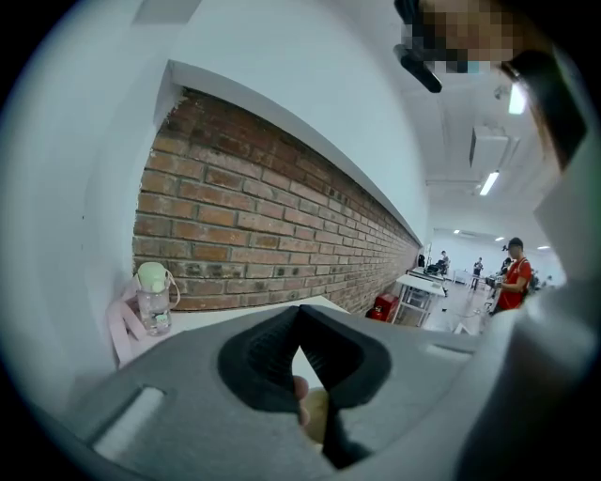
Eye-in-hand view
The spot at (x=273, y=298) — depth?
~0.571 m
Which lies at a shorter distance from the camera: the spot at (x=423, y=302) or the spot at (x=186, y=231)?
the spot at (x=186, y=231)
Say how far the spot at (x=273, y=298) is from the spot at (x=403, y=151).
~1.550 m
